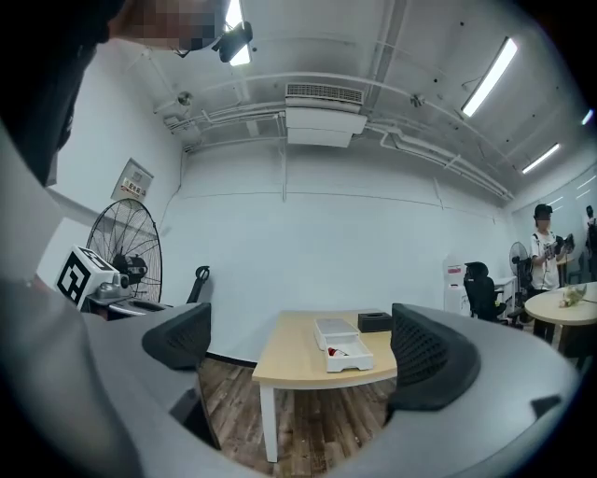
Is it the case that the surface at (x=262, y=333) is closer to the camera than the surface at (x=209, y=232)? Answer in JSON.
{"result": true}
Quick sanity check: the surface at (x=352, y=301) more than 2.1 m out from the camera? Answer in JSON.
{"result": false}
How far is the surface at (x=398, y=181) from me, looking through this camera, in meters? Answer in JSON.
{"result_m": 1.78}
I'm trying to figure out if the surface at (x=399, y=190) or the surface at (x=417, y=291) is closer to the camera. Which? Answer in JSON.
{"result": "surface at (x=417, y=291)"}
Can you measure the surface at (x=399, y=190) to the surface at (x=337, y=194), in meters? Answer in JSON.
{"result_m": 0.98}
